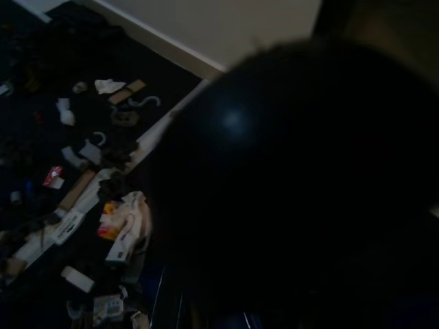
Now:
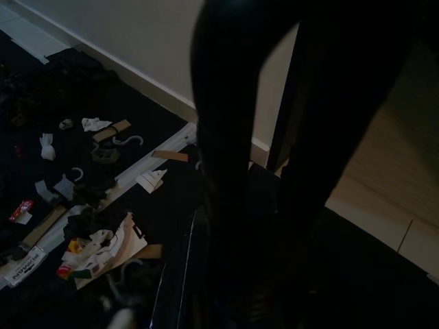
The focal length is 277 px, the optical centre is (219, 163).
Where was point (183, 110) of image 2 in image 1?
[197, 66]
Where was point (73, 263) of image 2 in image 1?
[110, 224]
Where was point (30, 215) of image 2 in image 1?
[62, 180]
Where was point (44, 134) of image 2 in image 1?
[60, 99]
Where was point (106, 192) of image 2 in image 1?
[130, 155]
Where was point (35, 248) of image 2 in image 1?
[72, 210]
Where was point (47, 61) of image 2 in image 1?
[49, 18]
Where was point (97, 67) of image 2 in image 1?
[101, 22]
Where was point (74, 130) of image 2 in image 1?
[88, 93]
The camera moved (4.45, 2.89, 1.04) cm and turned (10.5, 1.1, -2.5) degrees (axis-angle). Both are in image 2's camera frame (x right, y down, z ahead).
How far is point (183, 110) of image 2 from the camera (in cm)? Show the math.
Match in image 1: (197, 66)
Lens distortion: small
Corrected for the turn = (197, 66) rotated by (-10.5, -1.1, 2.5) degrees = (196, 119)
Disparity in x = 196 − 183 = 13 px
Pixels from centre = 196 − 219 = -23 px
Depth = (focal length × move right − pixels from centre × move ahead) / disparity = (277 × 4.45 − (-23) × 1.04) / 13 = (1232.65 − (-23.92)) / 13 = 1256.57 / 13 = 96.7 cm
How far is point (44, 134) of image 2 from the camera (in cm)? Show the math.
Match in image 1: (60, 99)
Lens distortion: small
Corrected for the turn = (60, 99) rotated by (-10.5, -1.1, 2.5) degrees = (59, 144)
Disparity in x = 59 − 44 = 15 px
Pixels from centre = 59 − 219 = -160 px
Depth = (focal length × move right − pixels from centre × move ahead) / disparity = (277 × 4.45 − (-160) × 1.04) / 15 = (1232.65 − (-166.4)) / 15 = 1399.05 / 15 = 93.3 cm
